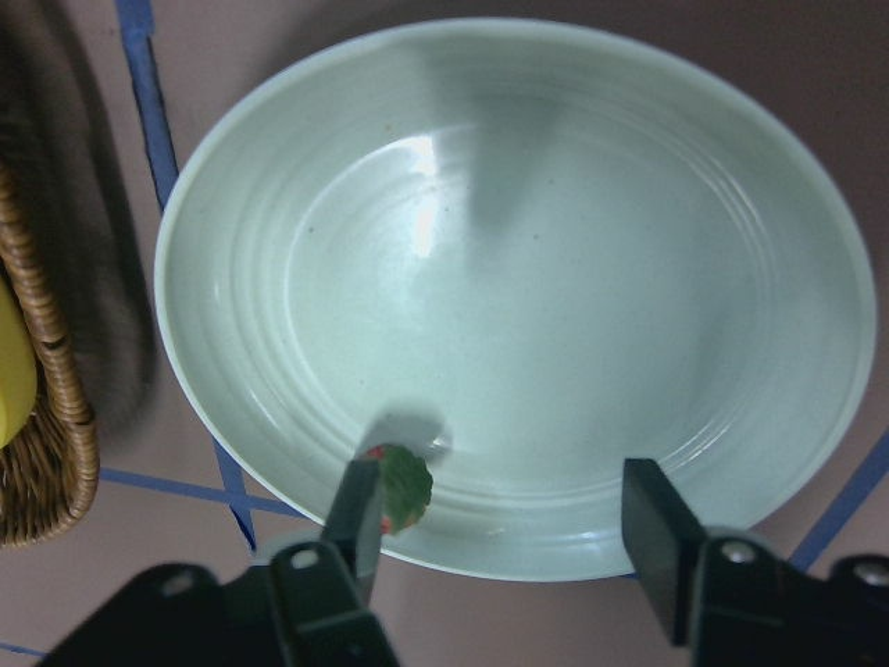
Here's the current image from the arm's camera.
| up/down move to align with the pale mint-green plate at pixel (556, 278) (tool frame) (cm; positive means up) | 4.7 |
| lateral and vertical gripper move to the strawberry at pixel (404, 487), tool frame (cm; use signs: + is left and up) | 3.0, -2.7 |
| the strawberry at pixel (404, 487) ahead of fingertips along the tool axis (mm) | 58 |
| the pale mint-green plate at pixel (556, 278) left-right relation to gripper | right |
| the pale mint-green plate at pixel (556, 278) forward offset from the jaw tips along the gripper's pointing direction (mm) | 37 |
